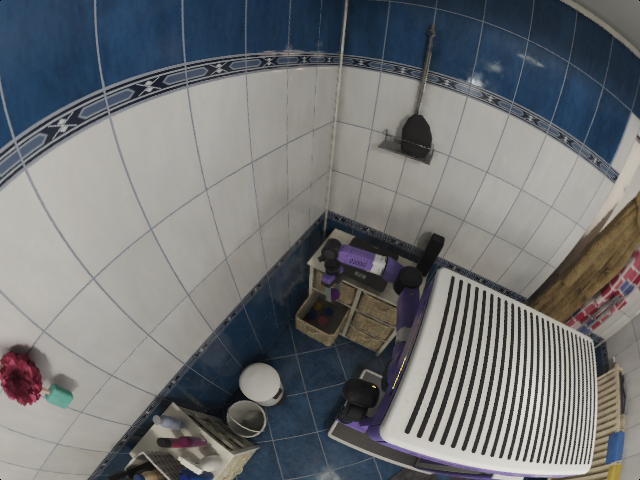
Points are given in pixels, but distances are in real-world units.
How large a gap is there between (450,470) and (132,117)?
1.621 metres

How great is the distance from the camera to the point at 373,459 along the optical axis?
108.0 centimetres

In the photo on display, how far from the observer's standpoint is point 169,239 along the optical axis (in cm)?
57.4

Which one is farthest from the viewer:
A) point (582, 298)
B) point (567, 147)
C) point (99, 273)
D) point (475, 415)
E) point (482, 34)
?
point (582, 298)

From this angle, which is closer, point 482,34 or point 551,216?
point 482,34

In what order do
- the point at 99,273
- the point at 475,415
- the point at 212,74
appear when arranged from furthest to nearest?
the point at 212,74, the point at 99,273, the point at 475,415

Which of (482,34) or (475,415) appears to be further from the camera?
(482,34)

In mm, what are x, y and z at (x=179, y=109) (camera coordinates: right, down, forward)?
(-328, -305, 438)

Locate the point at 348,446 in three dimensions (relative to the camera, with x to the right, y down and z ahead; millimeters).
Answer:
(172, 1244, 1068)

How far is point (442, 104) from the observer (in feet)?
2.751

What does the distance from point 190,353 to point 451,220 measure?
1.404 metres

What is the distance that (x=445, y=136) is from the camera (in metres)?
0.921

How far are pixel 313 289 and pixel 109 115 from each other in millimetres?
1400

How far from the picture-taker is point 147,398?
0.623 metres

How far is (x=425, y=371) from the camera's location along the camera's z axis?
0.421 m

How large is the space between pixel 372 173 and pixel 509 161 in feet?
2.356

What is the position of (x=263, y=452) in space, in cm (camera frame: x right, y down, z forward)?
(-36.2, 136.2, 108.8)

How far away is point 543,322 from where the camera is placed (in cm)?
48.2

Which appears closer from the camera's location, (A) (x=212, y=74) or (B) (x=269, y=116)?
(A) (x=212, y=74)

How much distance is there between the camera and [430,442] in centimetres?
30.9

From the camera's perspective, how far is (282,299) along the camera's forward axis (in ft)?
4.963

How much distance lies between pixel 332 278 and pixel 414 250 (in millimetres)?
654

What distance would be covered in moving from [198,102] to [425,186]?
1.064 m
